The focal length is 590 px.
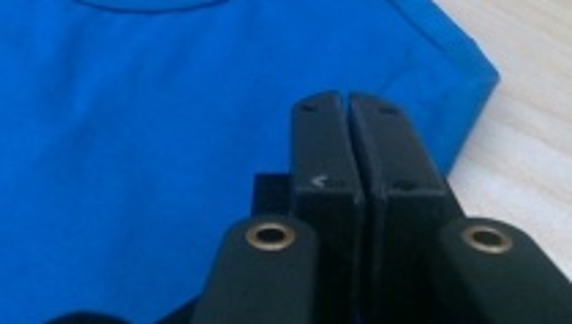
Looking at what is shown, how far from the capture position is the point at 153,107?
0.156 meters

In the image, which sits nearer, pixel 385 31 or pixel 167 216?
pixel 167 216

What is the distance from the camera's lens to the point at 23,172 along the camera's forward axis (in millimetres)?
144

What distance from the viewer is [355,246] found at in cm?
7.7

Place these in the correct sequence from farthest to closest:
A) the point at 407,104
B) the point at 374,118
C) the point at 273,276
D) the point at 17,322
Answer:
the point at 407,104 → the point at 17,322 → the point at 374,118 → the point at 273,276

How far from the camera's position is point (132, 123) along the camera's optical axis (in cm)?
15.3

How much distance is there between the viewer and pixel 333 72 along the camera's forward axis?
165mm

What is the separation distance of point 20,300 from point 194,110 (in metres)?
0.060

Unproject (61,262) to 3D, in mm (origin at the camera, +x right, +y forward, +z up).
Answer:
(-50, 134, -22)

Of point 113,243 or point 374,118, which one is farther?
point 113,243

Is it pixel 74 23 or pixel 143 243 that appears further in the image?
pixel 74 23

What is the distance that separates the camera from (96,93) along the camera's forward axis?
157 millimetres

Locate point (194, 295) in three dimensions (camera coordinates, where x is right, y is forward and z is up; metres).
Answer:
(-0.020, 0.132, -0.028)

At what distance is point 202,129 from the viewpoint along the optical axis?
0.504 feet

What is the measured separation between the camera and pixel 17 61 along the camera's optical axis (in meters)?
0.160

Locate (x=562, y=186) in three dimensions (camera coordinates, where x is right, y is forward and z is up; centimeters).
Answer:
(7.1, 15.3, -0.6)

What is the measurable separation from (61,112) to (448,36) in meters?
0.108

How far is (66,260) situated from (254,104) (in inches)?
2.35

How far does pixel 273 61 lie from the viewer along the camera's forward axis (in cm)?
16.6

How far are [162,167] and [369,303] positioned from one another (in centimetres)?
8.2

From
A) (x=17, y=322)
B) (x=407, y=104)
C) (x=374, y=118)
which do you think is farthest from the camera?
(x=407, y=104)

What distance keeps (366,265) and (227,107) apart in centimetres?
8.8
